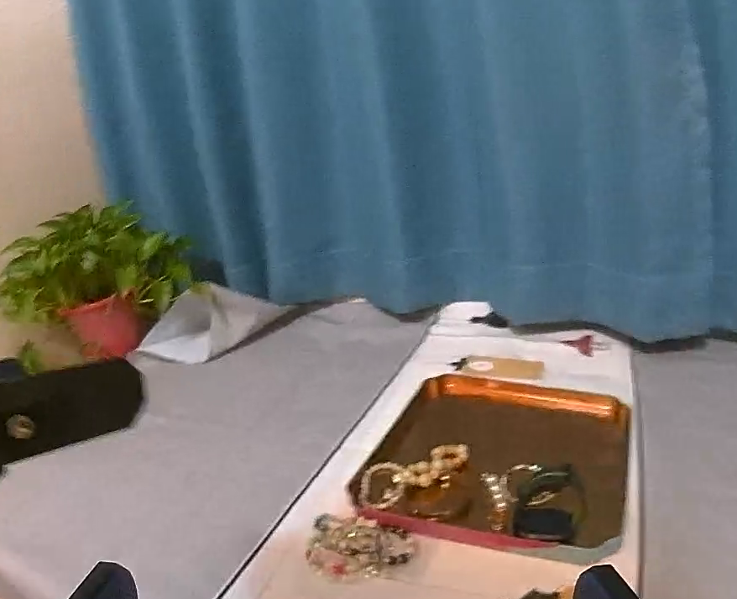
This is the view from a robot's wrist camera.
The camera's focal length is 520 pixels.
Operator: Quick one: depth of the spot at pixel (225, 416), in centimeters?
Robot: Looks like 64.7 cm.
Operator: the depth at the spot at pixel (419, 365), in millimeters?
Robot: 714 mm from the camera.
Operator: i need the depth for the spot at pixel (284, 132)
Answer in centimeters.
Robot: Around 83.2 cm.
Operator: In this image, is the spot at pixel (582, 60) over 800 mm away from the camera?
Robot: no
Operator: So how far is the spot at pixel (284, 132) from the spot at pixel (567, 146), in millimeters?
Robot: approx 447 mm
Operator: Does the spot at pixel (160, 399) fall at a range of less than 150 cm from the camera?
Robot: yes
